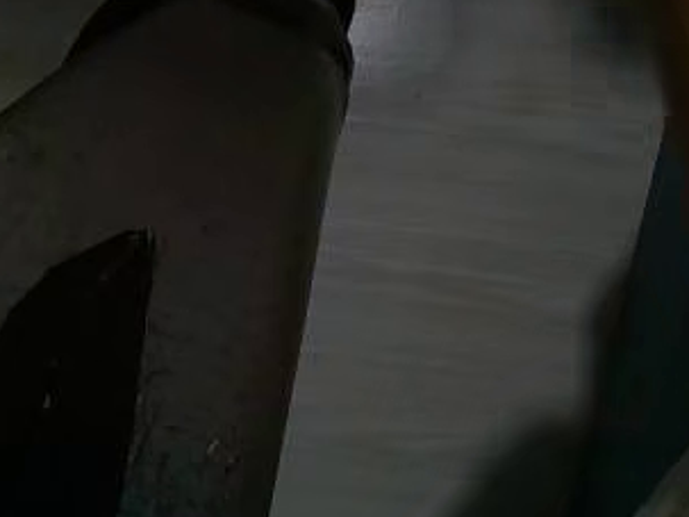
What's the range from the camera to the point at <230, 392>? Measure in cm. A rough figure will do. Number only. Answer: 13
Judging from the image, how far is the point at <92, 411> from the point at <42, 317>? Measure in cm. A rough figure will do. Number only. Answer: 1
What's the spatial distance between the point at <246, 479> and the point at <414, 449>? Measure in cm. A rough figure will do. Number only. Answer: 65
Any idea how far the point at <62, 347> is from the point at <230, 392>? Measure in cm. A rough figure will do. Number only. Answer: 4
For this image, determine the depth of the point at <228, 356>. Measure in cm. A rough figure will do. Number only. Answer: 13
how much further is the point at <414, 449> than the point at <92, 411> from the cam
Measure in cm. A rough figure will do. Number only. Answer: 67
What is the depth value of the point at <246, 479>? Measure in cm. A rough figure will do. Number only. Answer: 13
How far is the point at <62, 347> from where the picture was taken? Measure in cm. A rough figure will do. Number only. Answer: 9
